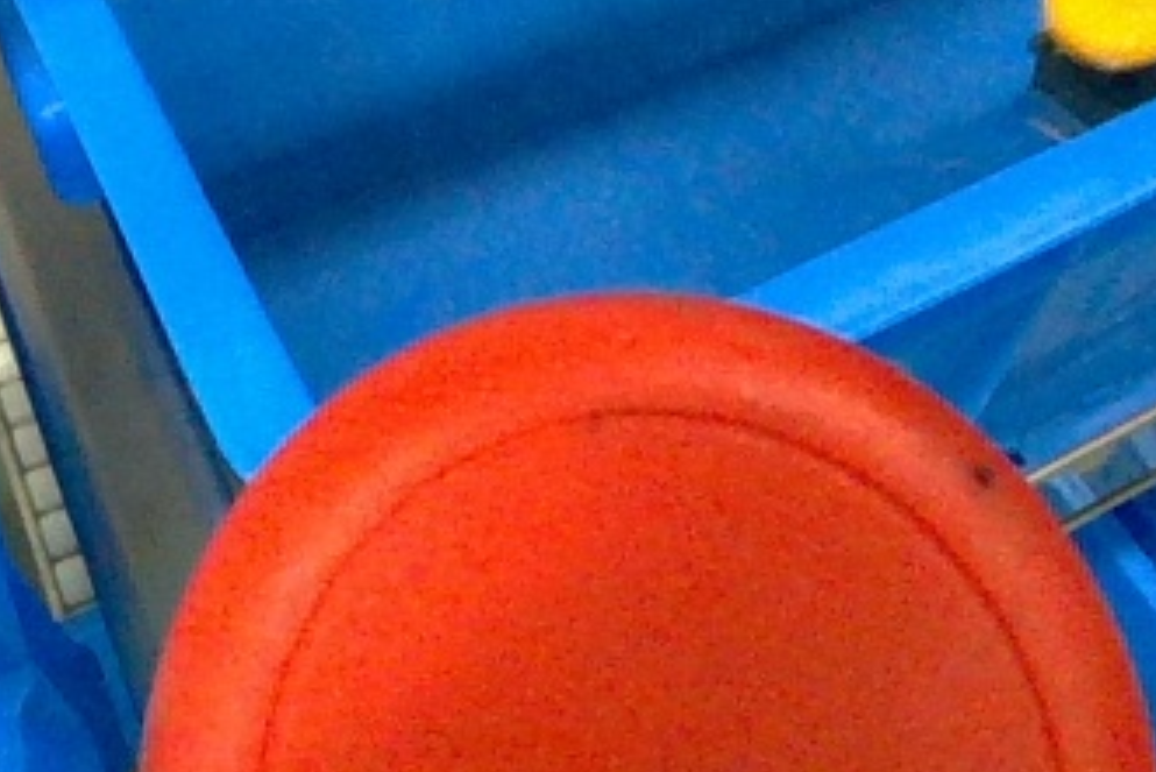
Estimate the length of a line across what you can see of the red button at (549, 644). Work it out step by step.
True size ≈ 4.9 cm
Edge pixels: (169, 644), (1122, 644)
Size in the image = 1122 - 169 = 953 px
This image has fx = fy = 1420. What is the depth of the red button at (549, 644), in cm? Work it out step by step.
Distance = focal length × true size / size in the image = 1420 × 4.9 / 953 = 7.3 cm
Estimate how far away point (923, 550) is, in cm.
7.1
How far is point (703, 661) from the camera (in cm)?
6.9
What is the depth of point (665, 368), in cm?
7.3
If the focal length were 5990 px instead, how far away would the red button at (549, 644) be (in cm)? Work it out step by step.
Distance = focal length × true size / size in the image = 5990 × 4.9 / 953 = 30.8 cm
